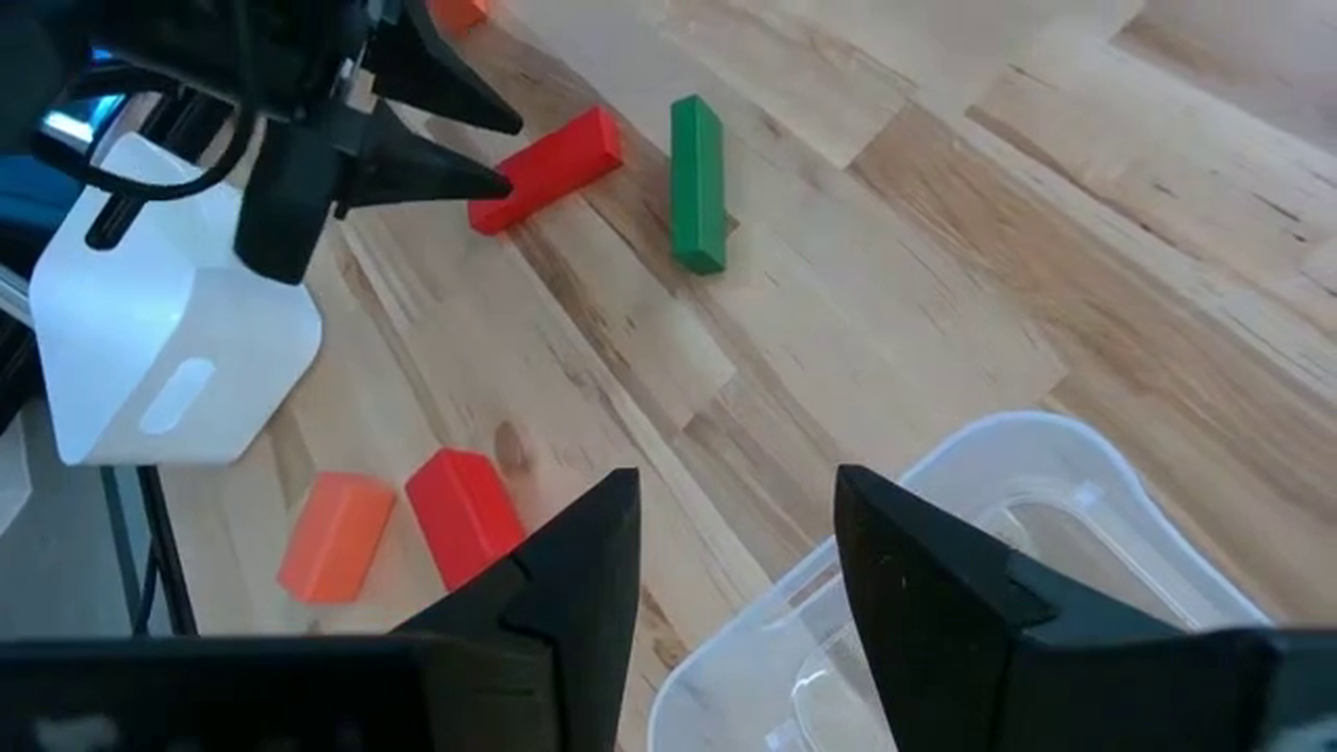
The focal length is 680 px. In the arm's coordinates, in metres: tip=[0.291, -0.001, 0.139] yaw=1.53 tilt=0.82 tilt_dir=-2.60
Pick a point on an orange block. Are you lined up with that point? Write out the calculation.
Orange block: pixel (345, 512)
Spot straight below the gripper: (938, 545)
Offset right in the image ≈ -0.275 m
Offset up in the image ≈ 0.020 m
Image right, in the arm's axes = (cos(yaw), sin(yaw)) = (cos(1.53), sin(1.53)) = (0.041, 0.999)
Image up, in the arm's axes = (-sin(yaw), cos(yaw)) = (-0.999, 0.041)
Move = offset right × image right + offset up × image up = -0.275 × (0.041, 0.999) + 0.020 × (-0.999, 0.041) = (-0.031, -0.274) m
Goal = tip + move = (0.291, -0.001) + (-0.031, -0.274) = (0.260, -0.275) m
Length of the move = √((-0.031)² + (-0.274)²) = 0.276 m
Lined up (within 0.02 m)? 0.276 ≥ 0.02, so no
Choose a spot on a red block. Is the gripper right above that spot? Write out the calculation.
Red block: pixel (573, 155)
Spot straight below the gripper: (938, 545)
Offset right in the image ≈ -0.147 m
Offset up in the image ≈ 0.190 m
Image right, in the arm's axes = (cos(yaw), sin(yaw)) = (cos(1.53), sin(1.53)) = (0.041, 0.999)
Image up, in the arm's axes = (-sin(yaw), cos(yaw)) = (-0.999, 0.041)
Move = offset right × image right + offset up × image up = -0.147 × (0.041, 0.999) + 0.190 × (-0.999, 0.041) = (-0.196, -0.139) m
Goal = tip + move = (0.291, -0.001) + (-0.196, -0.139) = (0.095, -0.140) m
Length of the move = √((-0.196)² + (-0.139)²) = 0.240 m
Lined up (within 0.02 m)? 0.240 ≥ 0.02, so no
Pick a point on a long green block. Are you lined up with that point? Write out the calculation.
Long green block: pixel (698, 134)
Spot straight below the gripper: (938, 545)
Offset right in the image ≈ -0.075 m
Offset up in the image ≈ 0.174 m
Image right, in the arm's axes = (cos(yaw), sin(yaw)) = (cos(1.53), sin(1.53)) = (0.041, 0.999)
Image up, in the arm's axes = (-sin(yaw), cos(yaw)) = (-0.999, 0.041)
Move = offset right × image right + offset up × image up = -0.075 × (0.041, 0.999) + 0.174 × (-0.999, 0.041) = (-0.177, -0.068) m
Goal = tip + move = (0.291, -0.001) + (-0.177, -0.068) = (0.114, -0.069) m
Length of the move = √((-0.177)² + (-0.068)²) = 0.190 m
Lined up (within 0.02 m)? 0.190 ≥ 0.02, so no
